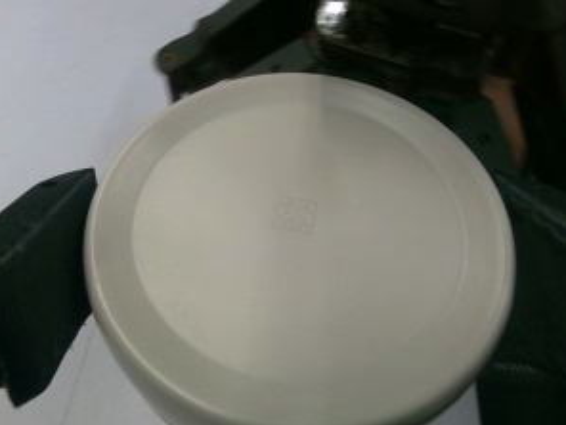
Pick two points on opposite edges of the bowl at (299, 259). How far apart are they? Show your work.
Actual span ≈ 7.9 cm
Opposite edges: (85, 266), (513, 266)
Span in the image = 513 − 85 = 428 px
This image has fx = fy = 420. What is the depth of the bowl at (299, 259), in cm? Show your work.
Depth = focal length × actual span / span in the image = 420 × 7.9 / 428 = 7.8 cm
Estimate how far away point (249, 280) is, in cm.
7.6
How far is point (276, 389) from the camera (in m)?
0.066
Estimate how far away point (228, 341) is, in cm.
7.1
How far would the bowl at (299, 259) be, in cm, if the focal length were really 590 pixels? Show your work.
Depth = focal length × actual span / span in the image = 590 × 7.9 / 428 = 10.9 cm
